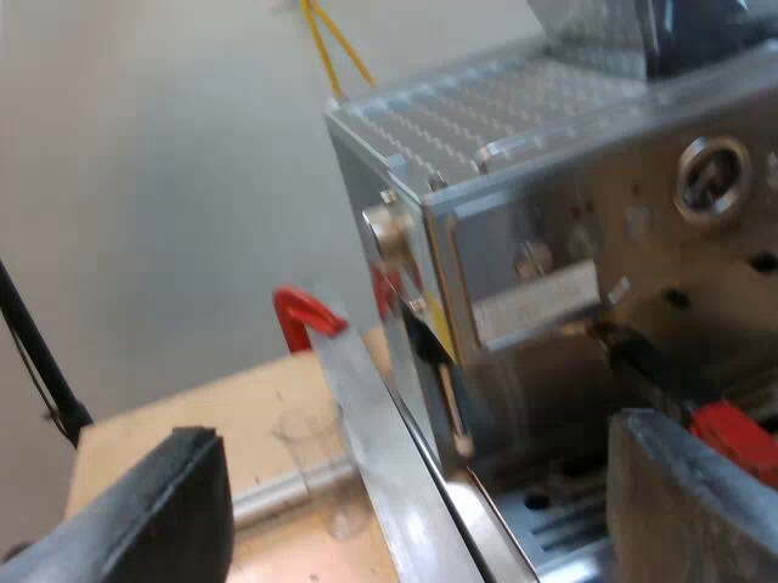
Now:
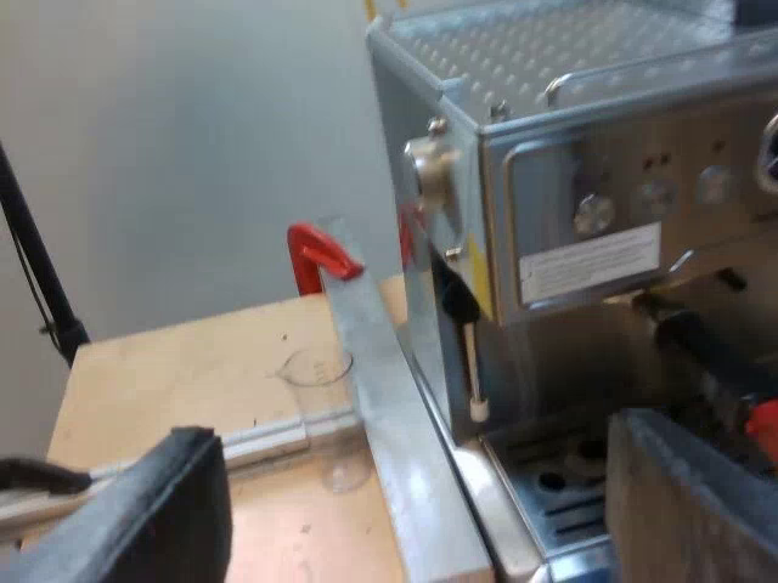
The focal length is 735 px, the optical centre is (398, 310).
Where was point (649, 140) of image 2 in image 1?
[572, 191]
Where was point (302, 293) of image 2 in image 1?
[292, 351]
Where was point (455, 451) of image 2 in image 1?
[446, 484]
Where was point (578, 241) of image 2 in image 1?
[522, 284]
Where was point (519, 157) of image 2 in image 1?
[459, 218]
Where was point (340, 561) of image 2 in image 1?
out of view
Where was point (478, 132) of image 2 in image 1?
[420, 203]
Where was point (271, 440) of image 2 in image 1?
[274, 495]
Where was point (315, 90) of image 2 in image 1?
[286, 157]
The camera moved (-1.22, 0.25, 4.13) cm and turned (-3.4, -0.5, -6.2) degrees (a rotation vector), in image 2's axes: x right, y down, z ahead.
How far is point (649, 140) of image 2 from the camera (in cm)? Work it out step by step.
Same point in image 1: (572, 191)
Lens distortion: small
Corrected for the turn = (572, 191) rotated by (3.4, 0.5, 6.2) degrees = (595, 166)
Shift in x = 595 − 649 = -54 px
Pixels from centre = 595 − 398 = 197 px
Depth = (focal length × move right − pixels from centre × move ahead) ÷ shift = (735 × (-1.22) − 197 × 4.13) ÷ (-54) = (-896.7 − 813.61) ÷ (-54) = -1710.31 ÷ (-54) = 31.7 cm
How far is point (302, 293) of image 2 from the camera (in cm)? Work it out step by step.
Same point in image 1: (292, 351)
Lens distortion: small
Corrected for the turn = (292, 351) rotated by (3.4, 0.5, 6.2) degrees = (297, 296)
Shift in x = 297 − 302 = -5 px, too small to triangulate
Depth ≈ 85.9 cm
